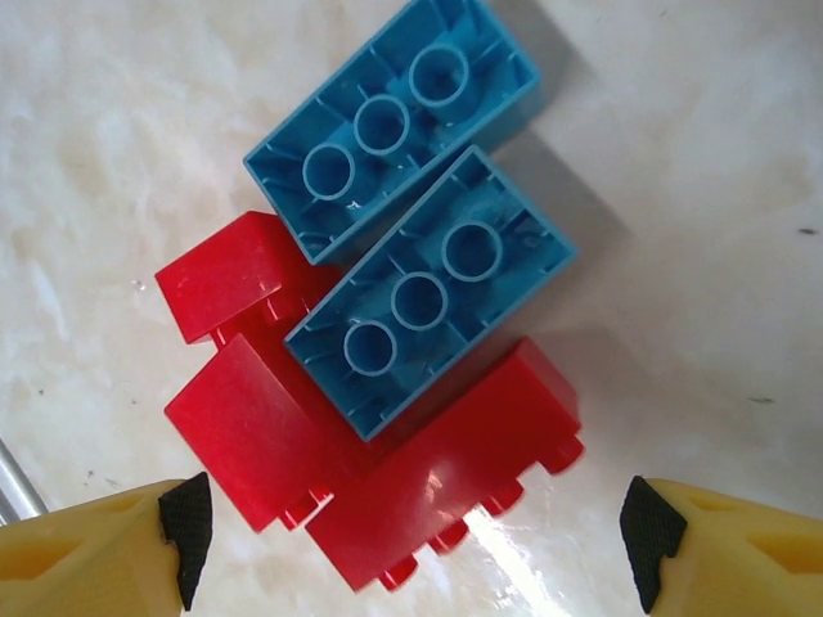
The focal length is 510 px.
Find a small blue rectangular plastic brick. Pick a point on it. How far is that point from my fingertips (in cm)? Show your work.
Where the fingertips would meet: pixel (415, 505), depth ≈ 9.3 cm
Small blue rectangular plastic brick: pixel (444, 82), depth ≈ 11.2 cm
Ahead = object depth - fingertip depth = 11.2 - 9.3 = 1.9 cm
Right of the fingertips ≈ 0.7 cm
Down from the fingertips ≈ -8.7 cm
Straight-line distance = √(ahead² + right² + down²) = √(1.9² + 0.7² + (-8.7)²) = 8.9 cm
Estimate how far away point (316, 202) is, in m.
0.12
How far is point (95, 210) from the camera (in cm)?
16.4
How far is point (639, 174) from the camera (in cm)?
11.7
